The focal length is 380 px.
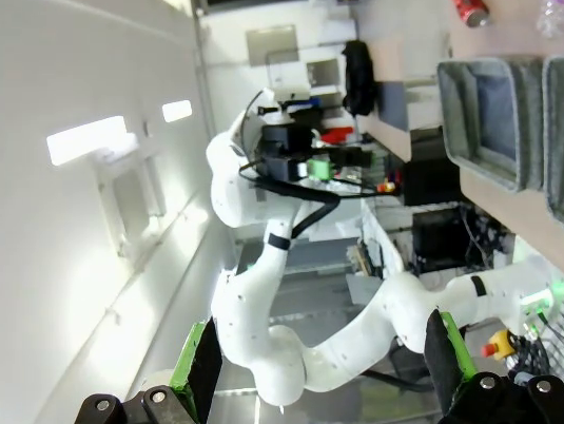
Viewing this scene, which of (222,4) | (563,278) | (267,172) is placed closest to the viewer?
(267,172)

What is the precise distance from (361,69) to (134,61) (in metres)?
2.263

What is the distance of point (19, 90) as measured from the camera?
5.565ft

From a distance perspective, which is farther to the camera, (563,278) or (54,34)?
(54,34)

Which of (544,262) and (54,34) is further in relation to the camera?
(54,34)

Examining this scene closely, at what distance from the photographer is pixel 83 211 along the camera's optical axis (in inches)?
88.18

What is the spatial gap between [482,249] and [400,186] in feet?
3.714

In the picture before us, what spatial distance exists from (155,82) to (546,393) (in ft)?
13.596

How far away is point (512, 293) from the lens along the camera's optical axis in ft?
2.448

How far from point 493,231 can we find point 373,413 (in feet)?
6.983

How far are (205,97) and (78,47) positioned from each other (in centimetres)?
335.3

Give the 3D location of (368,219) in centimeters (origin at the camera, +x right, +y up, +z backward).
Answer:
(62.8, -5.6, -278.3)

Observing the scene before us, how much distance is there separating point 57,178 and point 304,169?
1.991 metres

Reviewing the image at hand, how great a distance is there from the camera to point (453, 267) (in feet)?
8.981

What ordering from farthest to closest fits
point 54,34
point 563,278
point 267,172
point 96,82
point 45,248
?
point 96,82 > point 54,34 > point 45,248 > point 563,278 > point 267,172

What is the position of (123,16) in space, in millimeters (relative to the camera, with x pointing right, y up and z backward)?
(-1452, 1795, -3042)

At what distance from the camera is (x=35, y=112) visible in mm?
1834

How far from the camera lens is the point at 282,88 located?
565.6 cm

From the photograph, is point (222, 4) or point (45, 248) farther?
point (222, 4)

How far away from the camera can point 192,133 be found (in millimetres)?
4789

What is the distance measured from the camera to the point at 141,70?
3.411m

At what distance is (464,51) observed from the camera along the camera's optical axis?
752 millimetres

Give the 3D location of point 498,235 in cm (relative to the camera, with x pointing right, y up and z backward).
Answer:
(144.0, -15.1, -231.3)
